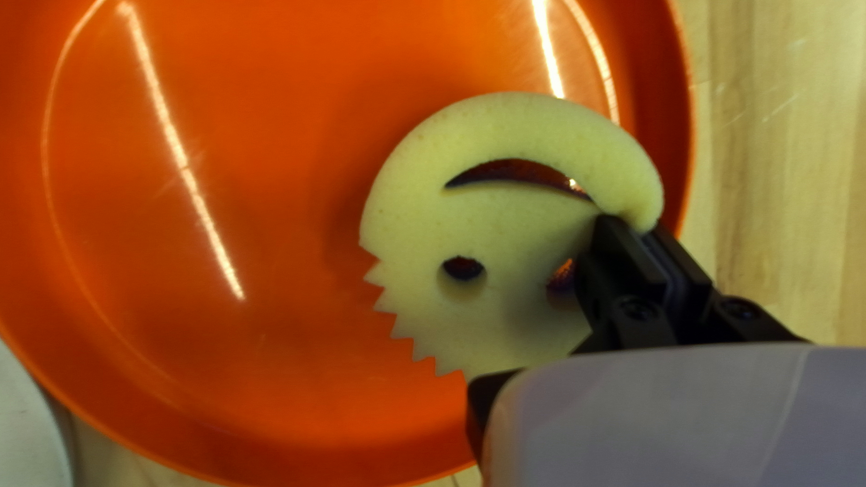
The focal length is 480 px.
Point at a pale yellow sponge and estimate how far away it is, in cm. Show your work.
Pixel: (514, 222)
Edge pixels: (420, 359), (575, 102)
Size in pixels = √((575 - 420)² + (359 - 102)²) = 300 px
Real size ≈ 10.1 cm
Distance = focal length · real size / size in pixels = 480 · 10.1 / 300 = 16.2 cm
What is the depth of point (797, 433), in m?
0.064
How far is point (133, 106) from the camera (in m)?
0.161
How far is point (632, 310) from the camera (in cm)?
11.1
